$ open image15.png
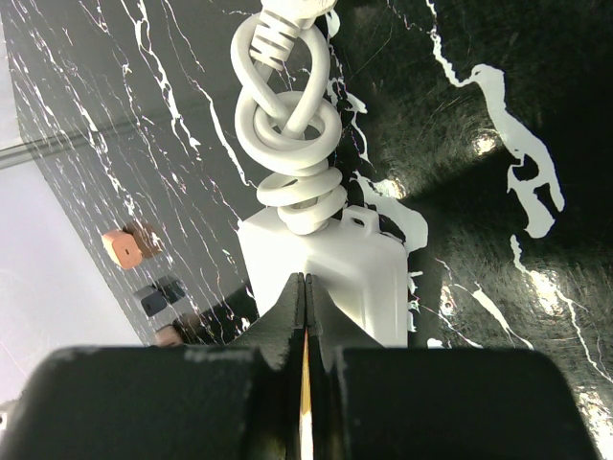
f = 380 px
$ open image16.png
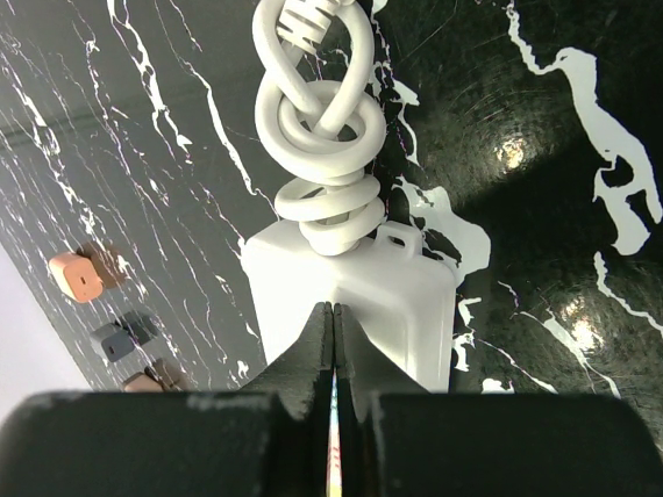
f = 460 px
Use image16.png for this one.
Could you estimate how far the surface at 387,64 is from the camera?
5.3 inches
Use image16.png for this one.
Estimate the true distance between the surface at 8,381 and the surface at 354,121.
35.2 inches
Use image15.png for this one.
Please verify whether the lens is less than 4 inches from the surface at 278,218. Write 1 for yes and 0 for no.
0
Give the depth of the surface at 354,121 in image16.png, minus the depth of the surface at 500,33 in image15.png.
1.6 inches
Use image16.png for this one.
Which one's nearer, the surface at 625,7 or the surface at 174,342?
the surface at 625,7
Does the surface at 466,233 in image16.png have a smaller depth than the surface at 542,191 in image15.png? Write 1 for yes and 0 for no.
0
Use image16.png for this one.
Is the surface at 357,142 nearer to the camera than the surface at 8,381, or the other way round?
the surface at 357,142
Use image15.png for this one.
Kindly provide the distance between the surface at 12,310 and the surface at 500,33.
38.0 inches
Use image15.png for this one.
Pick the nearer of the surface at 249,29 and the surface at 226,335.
the surface at 249,29
